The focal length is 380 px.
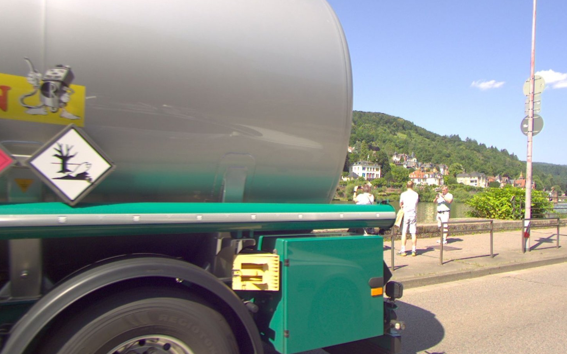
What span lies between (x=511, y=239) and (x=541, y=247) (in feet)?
5.19

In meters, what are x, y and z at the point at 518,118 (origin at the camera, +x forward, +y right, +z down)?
(10.77, 6.62, -1.58)

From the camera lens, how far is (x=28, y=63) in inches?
69.0

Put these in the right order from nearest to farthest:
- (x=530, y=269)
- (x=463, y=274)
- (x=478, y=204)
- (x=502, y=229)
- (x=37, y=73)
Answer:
(x=37, y=73), (x=463, y=274), (x=530, y=269), (x=502, y=229), (x=478, y=204)

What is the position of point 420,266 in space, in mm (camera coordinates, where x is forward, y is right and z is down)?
(7556, 2754, 1735)

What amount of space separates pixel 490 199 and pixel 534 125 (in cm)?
1146

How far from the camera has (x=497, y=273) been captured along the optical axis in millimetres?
7581

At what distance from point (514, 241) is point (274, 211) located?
38.8 feet

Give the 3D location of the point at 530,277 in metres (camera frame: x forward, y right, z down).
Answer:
(7.23, 4.78, 1.87)

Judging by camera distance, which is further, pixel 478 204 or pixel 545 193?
pixel 478 204

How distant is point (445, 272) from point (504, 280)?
1.01m

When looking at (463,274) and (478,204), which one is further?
(478,204)

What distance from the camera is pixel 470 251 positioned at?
31.1 feet

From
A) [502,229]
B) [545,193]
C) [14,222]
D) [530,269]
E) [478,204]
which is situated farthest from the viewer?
[478,204]

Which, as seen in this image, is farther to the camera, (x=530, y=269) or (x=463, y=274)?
(x=530, y=269)

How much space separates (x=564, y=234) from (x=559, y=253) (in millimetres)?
4171

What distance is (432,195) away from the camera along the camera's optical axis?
11678 millimetres

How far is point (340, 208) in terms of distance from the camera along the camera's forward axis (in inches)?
98.4

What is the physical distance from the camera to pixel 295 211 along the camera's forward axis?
2.28 metres

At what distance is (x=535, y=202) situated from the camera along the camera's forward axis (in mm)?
20012

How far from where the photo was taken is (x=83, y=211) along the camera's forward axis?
69.2 inches

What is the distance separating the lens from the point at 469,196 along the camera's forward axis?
847 inches

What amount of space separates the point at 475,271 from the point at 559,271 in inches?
71.5
